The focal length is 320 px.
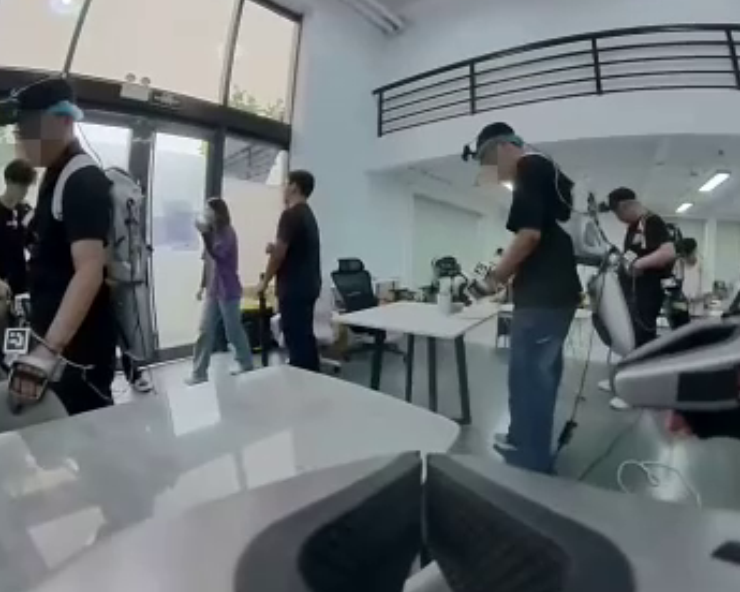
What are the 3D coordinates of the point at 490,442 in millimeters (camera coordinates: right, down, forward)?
(707, 899, 1767)

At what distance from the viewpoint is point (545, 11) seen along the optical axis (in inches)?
111.82

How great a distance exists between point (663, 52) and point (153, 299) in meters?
5.96

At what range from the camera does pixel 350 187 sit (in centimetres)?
452.3

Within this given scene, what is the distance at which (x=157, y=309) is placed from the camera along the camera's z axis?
314.5cm

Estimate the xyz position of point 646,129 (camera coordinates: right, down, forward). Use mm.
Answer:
(2688, -1694, 2306)

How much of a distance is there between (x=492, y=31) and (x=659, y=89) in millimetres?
2248

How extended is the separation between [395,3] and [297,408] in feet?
18.95

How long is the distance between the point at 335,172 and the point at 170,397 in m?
4.04

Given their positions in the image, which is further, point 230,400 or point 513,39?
point 513,39

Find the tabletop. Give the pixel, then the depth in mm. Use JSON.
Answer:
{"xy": [161, 445], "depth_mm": 565}

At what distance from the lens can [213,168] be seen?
10.970 ft

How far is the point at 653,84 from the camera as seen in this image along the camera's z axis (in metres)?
2.24

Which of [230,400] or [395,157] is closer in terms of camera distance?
[230,400]

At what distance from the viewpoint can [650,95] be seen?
221.9 centimetres

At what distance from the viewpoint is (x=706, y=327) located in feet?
0.53

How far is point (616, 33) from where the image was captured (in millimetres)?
2344
